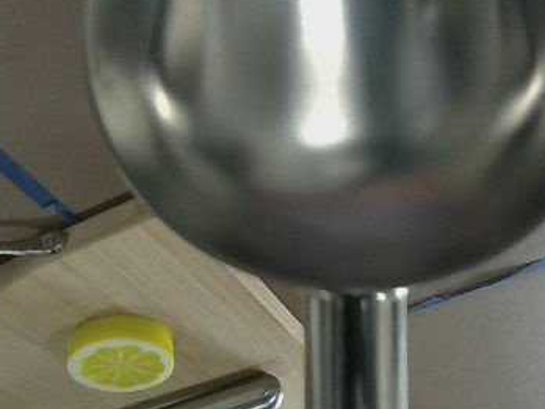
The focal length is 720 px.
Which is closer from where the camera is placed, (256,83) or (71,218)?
(256,83)

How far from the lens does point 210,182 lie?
0.099 meters

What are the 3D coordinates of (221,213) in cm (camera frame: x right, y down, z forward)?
(-0.7, 0.1, 10.1)

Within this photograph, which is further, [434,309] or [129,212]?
[434,309]

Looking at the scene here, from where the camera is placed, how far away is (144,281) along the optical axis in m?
0.380

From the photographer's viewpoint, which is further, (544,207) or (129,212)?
(129,212)

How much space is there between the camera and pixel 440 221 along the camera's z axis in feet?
0.315

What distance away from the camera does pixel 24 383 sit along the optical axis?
441 mm

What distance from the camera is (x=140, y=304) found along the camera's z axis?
1.295 feet

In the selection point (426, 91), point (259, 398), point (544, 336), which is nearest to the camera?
point (426, 91)

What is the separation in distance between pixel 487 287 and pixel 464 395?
15.1cm

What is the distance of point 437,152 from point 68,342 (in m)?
0.361

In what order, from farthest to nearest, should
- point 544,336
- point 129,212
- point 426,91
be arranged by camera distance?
point 544,336, point 129,212, point 426,91

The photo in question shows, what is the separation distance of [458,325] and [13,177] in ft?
0.980

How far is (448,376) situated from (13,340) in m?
0.311

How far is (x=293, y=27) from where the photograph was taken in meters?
0.088

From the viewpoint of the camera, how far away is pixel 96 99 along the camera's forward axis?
0.366ft

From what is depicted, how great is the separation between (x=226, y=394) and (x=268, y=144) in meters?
0.390

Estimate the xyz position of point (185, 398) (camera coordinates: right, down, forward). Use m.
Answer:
(-0.057, 0.128, 0.479)

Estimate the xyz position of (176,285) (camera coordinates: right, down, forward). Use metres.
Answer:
(-0.051, 0.043, 0.385)

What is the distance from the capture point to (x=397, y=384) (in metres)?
0.106

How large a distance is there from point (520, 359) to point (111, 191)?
0.338 meters

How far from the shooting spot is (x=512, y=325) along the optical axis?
490mm
